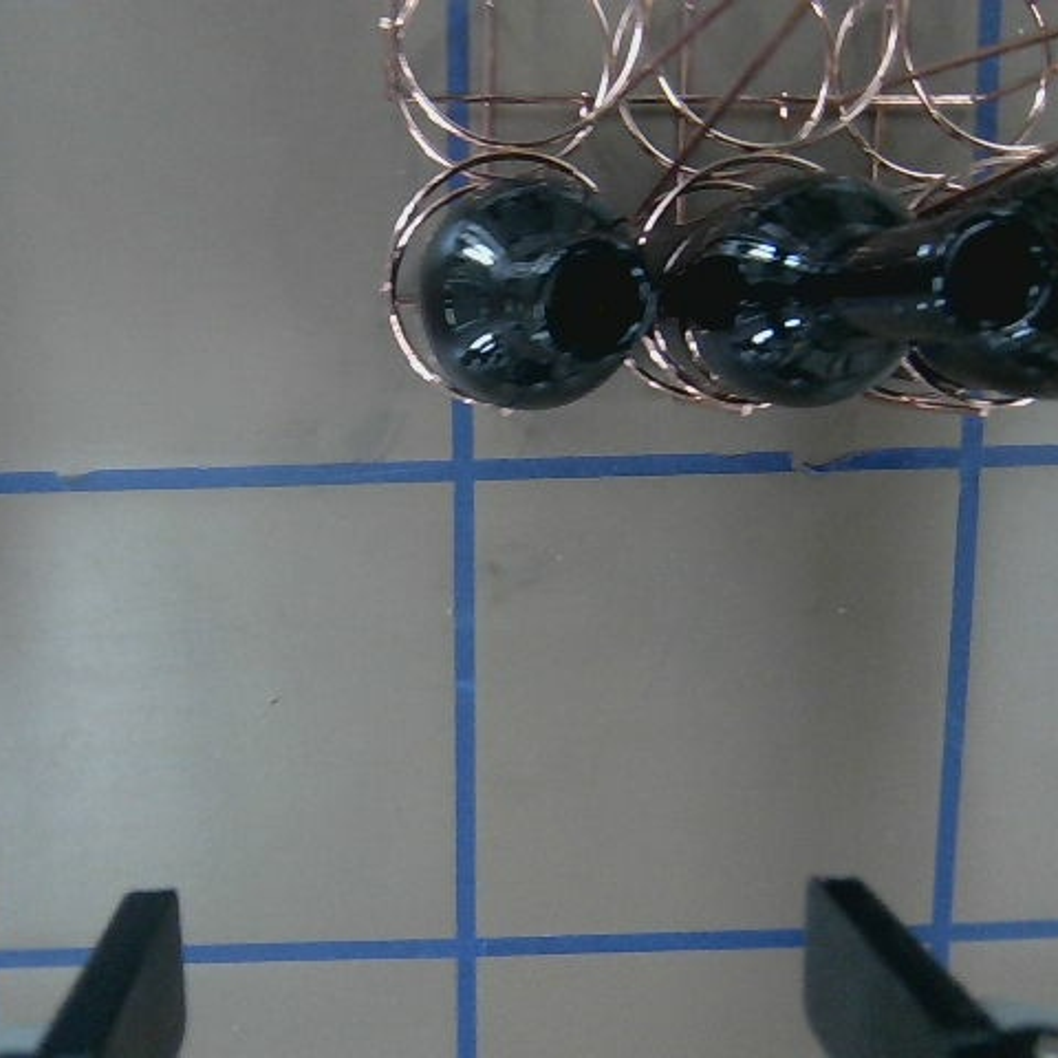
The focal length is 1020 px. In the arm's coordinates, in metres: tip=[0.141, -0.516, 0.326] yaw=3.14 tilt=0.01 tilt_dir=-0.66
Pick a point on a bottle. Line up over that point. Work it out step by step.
Bottle: pixel (534, 287)
Where the gripper would land: (444, 593)
Gap right in the picture ≈ 0.016 m
Gap up in the picture ≈ 0.106 m
Picture right, in the arm's axes = (cos(yaw), sin(yaw)) = (cos(3.14), sin(3.14)) = (-1.000, 0.002)
Picture up, in the arm's axes = (-sin(yaw), cos(yaw)) = (-0.002, -1.000)
Move = gap right × picture right + gap up × picture up = 0.016 × (-1.000, 0.002) + 0.106 × (-0.002, -1.000) = (-0.016, -0.106) m
Goal = tip + move = (0.141, -0.516) + (-0.016, -0.106) = (0.125, -0.622) m
Distance to move = √((-0.016)² + (-0.106)²) = 0.107 m
Lined up already (within 0.02 m)? 0.107 ≥ 0.02, so no
